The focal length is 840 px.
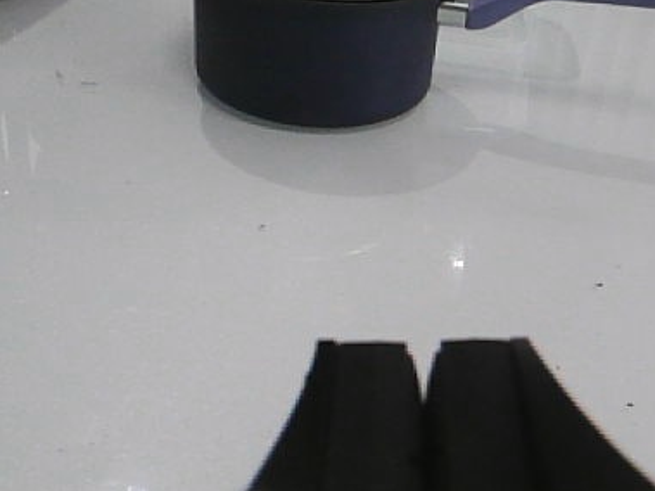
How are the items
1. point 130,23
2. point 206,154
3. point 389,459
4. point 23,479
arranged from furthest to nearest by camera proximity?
point 130,23 > point 206,154 > point 23,479 > point 389,459

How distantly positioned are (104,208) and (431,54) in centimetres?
23.3

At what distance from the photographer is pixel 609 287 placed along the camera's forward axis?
402mm

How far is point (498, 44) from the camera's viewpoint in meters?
0.68

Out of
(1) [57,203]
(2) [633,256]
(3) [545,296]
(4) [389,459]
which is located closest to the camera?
(4) [389,459]

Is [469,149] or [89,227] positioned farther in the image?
[469,149]

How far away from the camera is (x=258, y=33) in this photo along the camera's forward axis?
503mm

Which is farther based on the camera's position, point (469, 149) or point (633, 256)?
point (469, 149)

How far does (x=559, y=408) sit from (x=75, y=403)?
11.01 inches

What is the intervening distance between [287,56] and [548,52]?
263 mm

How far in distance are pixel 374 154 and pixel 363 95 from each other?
4.0 centimetres

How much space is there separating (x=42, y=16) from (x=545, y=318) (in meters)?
0.50

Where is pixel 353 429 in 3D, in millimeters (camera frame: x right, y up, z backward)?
(3, -20, -93)

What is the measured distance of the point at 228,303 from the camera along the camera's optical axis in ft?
1.29

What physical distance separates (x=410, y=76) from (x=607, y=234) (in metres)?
0.17

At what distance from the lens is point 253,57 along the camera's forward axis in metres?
0.51

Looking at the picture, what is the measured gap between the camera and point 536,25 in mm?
719

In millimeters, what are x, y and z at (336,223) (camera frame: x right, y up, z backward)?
(5, 11, -446)

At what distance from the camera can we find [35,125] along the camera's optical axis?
21.30 inches

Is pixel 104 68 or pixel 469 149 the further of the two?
pixel 104 68

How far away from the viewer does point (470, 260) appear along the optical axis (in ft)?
1.38

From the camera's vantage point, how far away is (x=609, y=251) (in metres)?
0.43

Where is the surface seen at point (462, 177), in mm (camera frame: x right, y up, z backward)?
(79, 40, -490)
